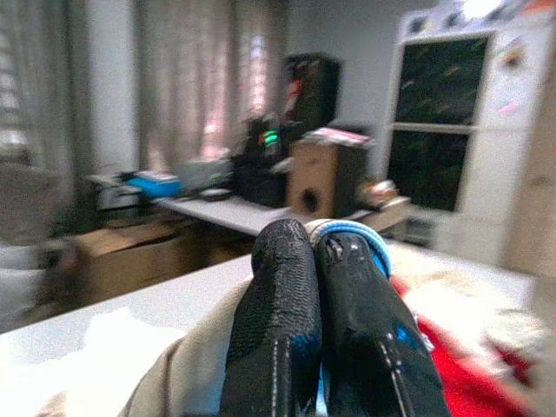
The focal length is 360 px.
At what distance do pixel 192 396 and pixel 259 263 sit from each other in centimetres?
4.4

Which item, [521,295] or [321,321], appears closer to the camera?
[321,321]

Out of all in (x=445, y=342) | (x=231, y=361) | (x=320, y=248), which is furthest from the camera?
(x=445, y=342)

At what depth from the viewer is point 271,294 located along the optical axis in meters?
0.07

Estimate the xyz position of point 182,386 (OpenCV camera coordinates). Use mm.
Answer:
(-28, 50, 99)

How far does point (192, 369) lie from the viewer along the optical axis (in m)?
0.10

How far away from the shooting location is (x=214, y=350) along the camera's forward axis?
0.10 meters

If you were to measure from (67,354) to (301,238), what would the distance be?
648 mm

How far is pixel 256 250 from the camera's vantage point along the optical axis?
89 millimetres

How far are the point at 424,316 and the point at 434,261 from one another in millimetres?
240

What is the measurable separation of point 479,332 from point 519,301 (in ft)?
0.99

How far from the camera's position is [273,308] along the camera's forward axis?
63 mm

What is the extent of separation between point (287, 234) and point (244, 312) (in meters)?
0.03

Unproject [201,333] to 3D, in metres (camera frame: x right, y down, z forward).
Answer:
(-0.022, 0.035, 0.101)

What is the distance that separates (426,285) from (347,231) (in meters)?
0.80

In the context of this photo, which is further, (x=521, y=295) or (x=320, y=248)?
(x=521, y=295)

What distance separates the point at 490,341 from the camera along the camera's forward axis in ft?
2.18

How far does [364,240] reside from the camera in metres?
0.09

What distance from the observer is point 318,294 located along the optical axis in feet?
0.24

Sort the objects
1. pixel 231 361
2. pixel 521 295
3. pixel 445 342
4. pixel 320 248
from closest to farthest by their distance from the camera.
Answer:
pixel 231 361, pixel 320 248, pixel 445 342, pixel 521 295

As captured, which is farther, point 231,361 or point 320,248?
point 320,248

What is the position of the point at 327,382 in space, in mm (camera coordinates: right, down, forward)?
(9, 32, 65)

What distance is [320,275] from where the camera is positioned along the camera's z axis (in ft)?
0.26
